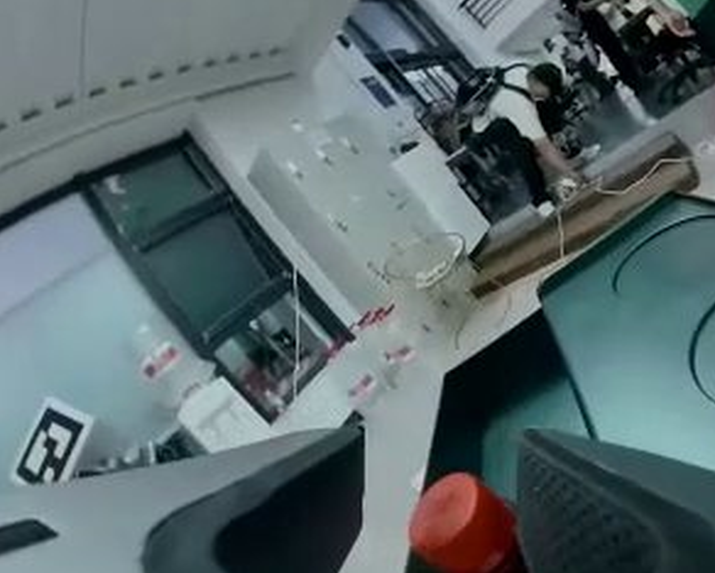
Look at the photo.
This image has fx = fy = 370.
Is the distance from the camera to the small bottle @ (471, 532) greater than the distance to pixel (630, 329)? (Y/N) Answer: N
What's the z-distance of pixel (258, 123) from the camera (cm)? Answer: 310.5
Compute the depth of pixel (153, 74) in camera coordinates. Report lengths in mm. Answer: 2548
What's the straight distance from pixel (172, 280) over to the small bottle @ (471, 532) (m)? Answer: 2.932
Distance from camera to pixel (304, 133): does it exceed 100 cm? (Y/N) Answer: Y
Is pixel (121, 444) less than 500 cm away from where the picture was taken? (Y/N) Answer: Y
